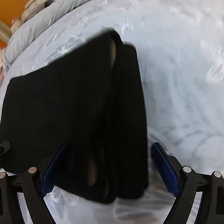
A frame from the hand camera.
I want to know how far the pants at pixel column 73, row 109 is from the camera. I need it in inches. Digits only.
5.5
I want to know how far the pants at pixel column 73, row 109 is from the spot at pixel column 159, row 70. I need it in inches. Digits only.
4.5
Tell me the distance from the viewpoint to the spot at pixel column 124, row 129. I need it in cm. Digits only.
11.7
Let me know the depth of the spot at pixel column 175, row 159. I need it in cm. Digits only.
8.0
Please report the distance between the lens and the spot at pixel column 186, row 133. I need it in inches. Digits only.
3.9
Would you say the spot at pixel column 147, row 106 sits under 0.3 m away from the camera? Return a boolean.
true
